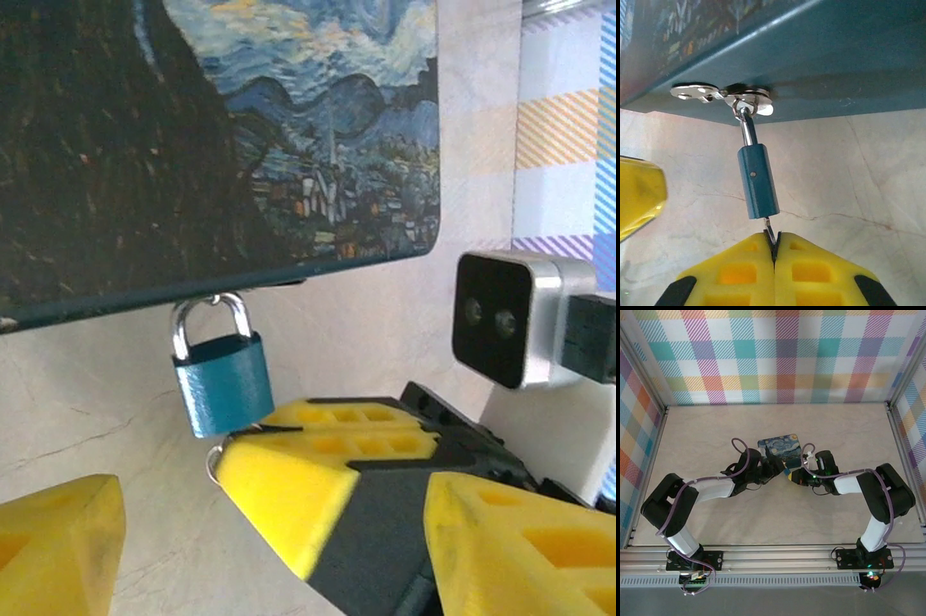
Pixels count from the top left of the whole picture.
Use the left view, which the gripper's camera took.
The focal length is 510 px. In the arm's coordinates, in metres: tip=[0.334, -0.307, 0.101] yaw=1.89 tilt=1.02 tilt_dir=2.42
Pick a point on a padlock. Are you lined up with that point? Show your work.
Padlock: pixel (223, 379)
Going straight down, the gripper lands at: (37, 437)
Offset right in the picture ≈ 0.026 m
Offset up in the picture ≈ 0.017 m
Picture right, in the arm's axes = (cos(yaw), sin(yaw)) = (cos(1.89), sin(1.89)) = (-0.314, 0.949)
Picture up, in the arm's axes = (-sin(yaw), cos(yaw)) = (-0.949, -0.314)
Move = offset right · picture right + offset up · picture up = 0.026 · (-0.314, 0.949) + 0.017 · (-0.949, -0.314) = (-0.024, 0.019) m
New position = tip + move = (0.334, -0.307) + (-0.024, 0.019) = (0.310, -0.288) m
Length of the move = √((-0.024)² + 0.019²) = 0.031 m
Lined up (within 0.02 m)? 0.031 ≥ 0.02, so no
